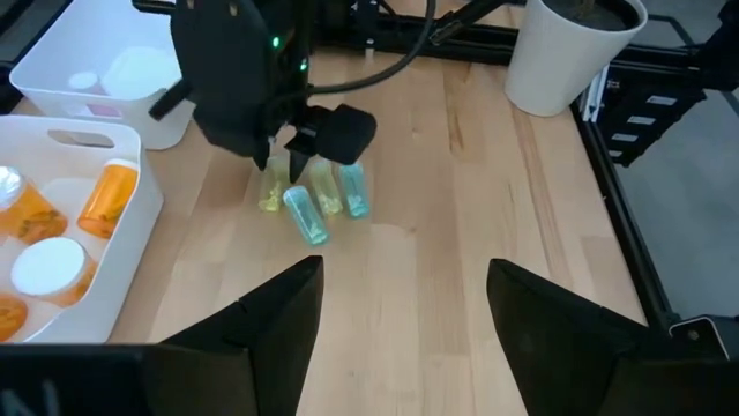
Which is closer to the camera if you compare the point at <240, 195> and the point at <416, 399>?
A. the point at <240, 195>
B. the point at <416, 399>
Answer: B.
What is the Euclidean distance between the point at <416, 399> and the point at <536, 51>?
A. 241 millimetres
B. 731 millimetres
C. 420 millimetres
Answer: C.
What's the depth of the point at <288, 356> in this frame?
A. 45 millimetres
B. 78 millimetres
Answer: B.
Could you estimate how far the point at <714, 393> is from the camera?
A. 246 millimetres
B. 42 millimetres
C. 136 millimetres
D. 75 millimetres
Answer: B.
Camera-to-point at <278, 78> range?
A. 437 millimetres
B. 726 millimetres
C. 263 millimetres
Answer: C.
